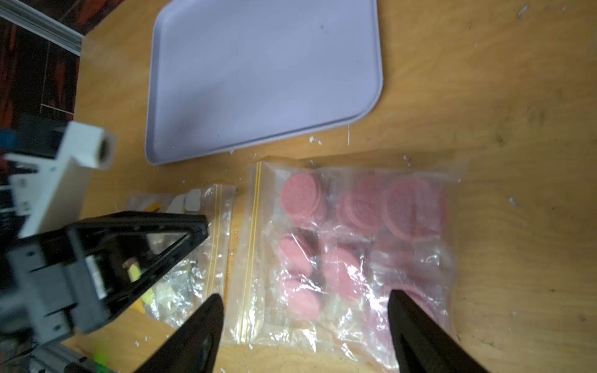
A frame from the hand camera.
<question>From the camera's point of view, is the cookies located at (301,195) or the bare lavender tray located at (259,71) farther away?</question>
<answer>The bare lavender tray.</answer>
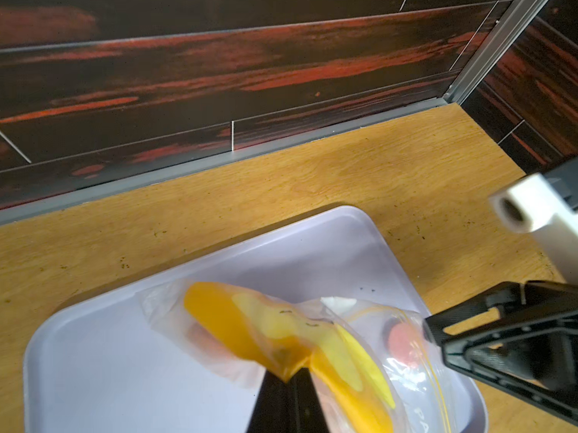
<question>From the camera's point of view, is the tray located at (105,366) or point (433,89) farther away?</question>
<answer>Point (433,89).</answer>
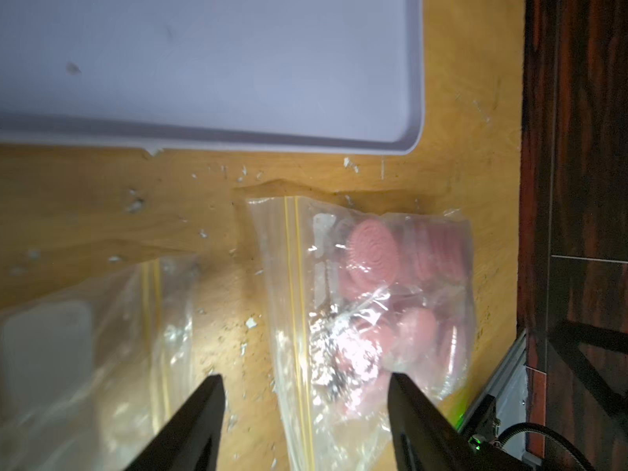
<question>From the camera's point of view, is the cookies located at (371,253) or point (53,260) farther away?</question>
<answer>The cookies located at (371,253).</answer>
